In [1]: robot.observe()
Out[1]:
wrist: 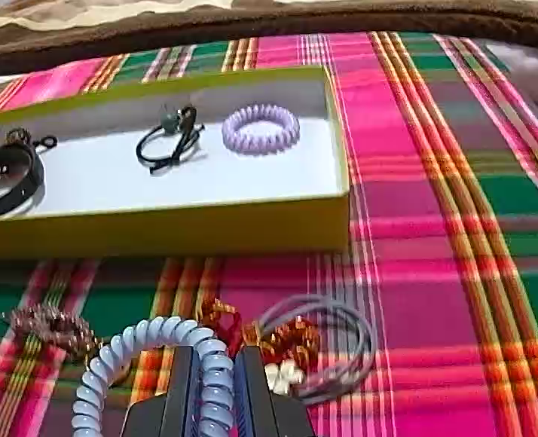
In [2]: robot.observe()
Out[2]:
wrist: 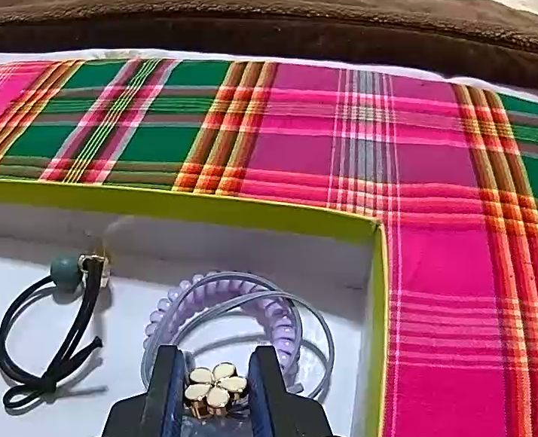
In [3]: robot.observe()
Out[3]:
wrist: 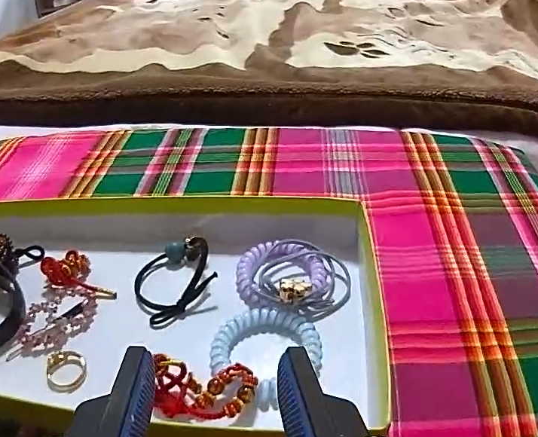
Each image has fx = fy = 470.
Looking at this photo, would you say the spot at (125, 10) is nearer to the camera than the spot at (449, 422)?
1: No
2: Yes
1
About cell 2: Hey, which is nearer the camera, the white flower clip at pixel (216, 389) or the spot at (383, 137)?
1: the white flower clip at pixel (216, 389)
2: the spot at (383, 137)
1
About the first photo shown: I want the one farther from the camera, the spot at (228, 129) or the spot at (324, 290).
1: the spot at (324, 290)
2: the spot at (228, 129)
2
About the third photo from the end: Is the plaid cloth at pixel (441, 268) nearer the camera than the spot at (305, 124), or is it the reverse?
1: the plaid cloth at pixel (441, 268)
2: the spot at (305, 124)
1
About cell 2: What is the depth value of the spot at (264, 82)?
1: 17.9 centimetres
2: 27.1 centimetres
2
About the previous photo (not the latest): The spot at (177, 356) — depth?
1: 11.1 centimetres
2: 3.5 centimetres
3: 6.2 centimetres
1
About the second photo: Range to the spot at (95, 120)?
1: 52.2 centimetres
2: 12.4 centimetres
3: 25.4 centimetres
3
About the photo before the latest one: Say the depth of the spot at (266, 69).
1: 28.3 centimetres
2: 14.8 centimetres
1
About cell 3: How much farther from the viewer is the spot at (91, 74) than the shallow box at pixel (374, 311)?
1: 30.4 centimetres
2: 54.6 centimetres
2
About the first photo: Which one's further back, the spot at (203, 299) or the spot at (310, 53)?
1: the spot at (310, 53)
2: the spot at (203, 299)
1
